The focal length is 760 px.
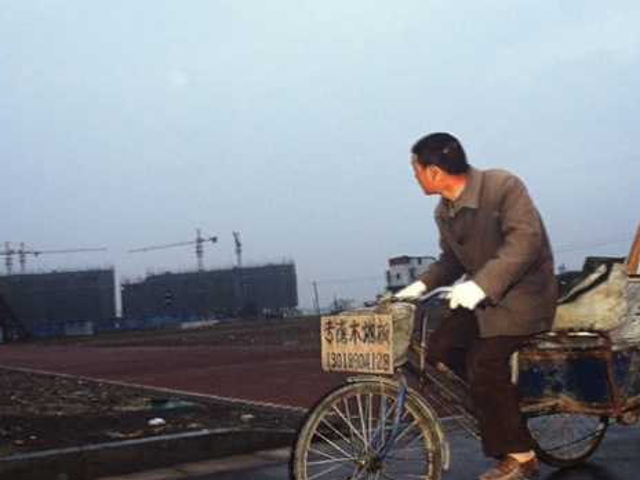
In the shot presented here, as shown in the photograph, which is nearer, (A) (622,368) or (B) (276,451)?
(A) (622,368)

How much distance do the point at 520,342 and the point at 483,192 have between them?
27.1 inches

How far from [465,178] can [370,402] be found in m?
1.09

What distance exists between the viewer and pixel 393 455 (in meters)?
3.27

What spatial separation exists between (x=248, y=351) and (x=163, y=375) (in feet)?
19.4

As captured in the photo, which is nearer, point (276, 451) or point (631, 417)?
point (631, 417)

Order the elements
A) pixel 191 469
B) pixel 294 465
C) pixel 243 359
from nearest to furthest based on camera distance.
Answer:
pixel 294 465 → pixel 191 469 → pixel 243 359

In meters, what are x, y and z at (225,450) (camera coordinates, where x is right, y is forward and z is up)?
(-0.67, 5.37, -1.49)

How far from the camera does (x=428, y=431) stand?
10.7 feet

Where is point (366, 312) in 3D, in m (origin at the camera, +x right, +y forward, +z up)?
(0.20, 3.27, -0.31)

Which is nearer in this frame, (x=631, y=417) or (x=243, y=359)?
(x=631, y=417)

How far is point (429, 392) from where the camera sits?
373 cm

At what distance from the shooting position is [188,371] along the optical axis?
13390mm

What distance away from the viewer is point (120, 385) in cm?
1126

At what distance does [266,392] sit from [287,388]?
12.8 inches

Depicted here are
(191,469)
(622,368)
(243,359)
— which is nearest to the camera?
(622,368)

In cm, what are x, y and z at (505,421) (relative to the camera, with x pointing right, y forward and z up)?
(80, 325, -78)

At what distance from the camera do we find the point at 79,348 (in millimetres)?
35763

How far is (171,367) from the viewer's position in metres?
14.9

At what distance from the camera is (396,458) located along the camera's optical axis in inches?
128

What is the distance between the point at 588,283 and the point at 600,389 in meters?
0.50

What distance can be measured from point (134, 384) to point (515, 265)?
9.27 metres

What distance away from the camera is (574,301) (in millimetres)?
3563
